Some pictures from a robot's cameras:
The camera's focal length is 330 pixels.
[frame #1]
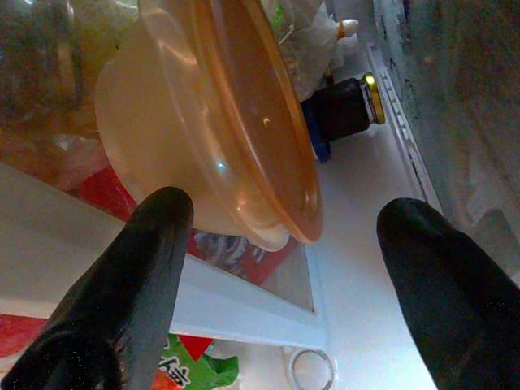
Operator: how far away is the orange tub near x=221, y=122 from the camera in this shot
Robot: 9.8 cm
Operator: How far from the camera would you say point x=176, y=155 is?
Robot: 11.1 cm
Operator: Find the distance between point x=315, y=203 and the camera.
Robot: 19.0 cm
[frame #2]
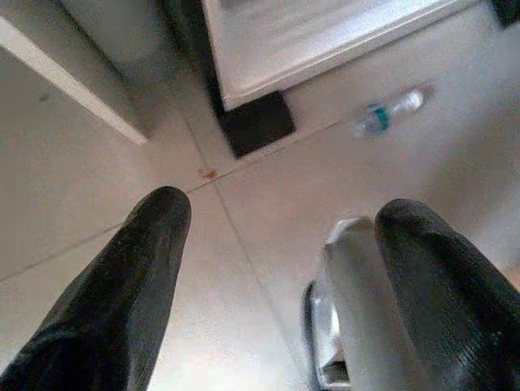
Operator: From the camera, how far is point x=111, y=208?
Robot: 55.8 cm
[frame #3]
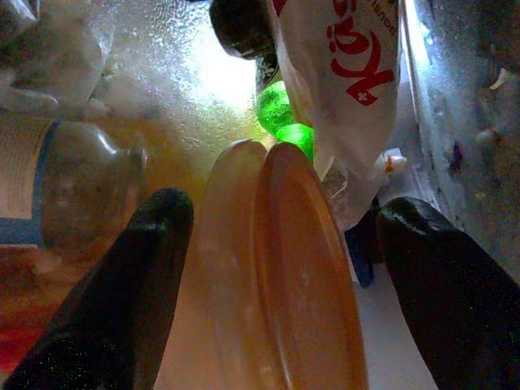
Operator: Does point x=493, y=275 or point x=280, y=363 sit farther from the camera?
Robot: Point x=280, y=363
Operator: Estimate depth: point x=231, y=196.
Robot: 11.2 cm
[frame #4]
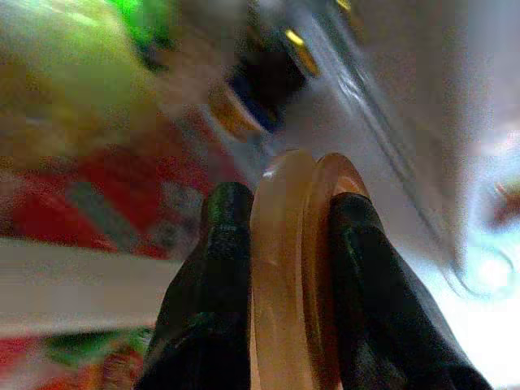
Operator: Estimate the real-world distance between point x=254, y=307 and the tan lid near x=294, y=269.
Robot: 1.3 cm
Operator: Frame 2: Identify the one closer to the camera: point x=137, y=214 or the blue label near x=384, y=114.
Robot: Point x=137, y=214
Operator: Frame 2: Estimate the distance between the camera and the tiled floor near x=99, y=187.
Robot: 56.0 cm
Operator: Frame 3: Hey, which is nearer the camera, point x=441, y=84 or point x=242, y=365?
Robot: Point x=242, y=365
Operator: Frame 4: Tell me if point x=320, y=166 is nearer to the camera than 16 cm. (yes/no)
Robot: Yes
